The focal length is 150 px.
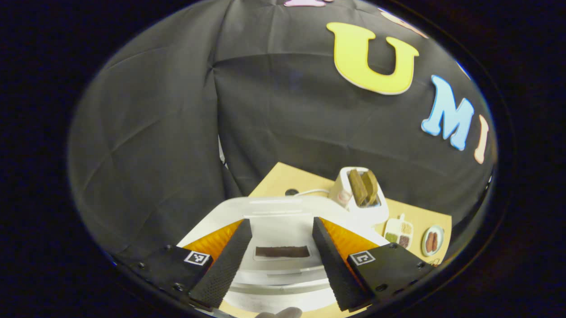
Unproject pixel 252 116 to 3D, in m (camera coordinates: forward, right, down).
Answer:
(0.604, -0.135, -0.214)

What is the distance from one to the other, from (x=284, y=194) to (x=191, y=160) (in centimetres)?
49.4

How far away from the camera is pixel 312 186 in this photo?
60.6cm

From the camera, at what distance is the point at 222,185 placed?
2.850ft

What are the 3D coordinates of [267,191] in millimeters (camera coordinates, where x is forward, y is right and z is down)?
(577, -62, 154)

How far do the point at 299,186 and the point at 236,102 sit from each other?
512 millimetres

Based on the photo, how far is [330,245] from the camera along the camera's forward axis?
9.0 cm

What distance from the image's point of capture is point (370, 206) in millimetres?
342

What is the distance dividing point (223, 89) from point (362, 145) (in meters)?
0.68

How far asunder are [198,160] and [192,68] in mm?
529

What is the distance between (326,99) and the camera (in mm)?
470

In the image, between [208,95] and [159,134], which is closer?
[159,134]

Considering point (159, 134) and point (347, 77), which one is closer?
point (347, 77)

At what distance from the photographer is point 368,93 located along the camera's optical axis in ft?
1.30

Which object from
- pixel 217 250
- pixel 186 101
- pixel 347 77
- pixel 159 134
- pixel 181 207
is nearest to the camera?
pixel 217 250

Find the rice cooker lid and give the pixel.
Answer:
(281, 208)

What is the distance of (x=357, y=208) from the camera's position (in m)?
0.34

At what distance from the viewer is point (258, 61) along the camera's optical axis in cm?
44.8
